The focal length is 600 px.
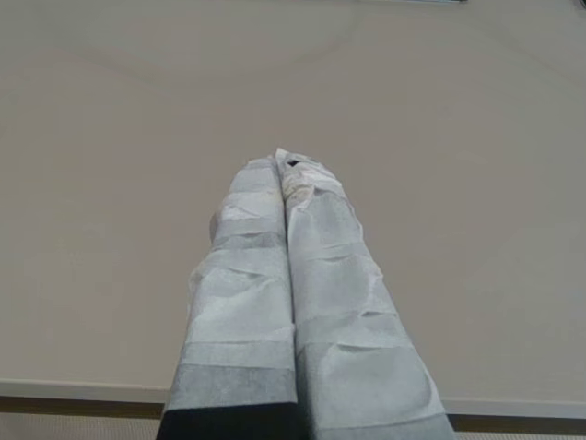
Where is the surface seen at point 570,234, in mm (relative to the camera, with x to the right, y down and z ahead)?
(119, 6, 269)

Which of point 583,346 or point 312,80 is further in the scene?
point 312,80

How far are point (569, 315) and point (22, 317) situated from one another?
0.212m

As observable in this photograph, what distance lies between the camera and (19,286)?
8.73 inches

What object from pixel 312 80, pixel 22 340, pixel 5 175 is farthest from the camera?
pixel 312 80

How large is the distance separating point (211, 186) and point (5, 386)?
11.5 centimetres

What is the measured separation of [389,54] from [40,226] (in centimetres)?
20.3

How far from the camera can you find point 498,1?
1.207 feet

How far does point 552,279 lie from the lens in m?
0.254

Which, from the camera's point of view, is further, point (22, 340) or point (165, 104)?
point (165, 104)

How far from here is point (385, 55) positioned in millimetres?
327

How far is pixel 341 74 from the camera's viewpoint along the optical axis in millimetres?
314

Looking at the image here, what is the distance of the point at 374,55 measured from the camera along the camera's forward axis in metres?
0.326

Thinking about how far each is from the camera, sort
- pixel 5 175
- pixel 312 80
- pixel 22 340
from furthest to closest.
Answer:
1. pixel 312 80
2. pixel 5 175
3. pixel 22 340

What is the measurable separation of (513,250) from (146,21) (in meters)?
0.224

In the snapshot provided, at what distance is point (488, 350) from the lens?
9.12 inches

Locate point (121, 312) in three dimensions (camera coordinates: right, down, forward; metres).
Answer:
(-0.066, 0.035, 0.221)

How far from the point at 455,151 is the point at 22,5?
25.0 cm

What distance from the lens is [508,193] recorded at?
27.9 centimetres

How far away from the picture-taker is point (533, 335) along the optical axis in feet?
0.778

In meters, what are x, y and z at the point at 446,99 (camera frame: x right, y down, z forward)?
(0.078, -0.062, 0.311)

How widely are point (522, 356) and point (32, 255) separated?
0.635 ft
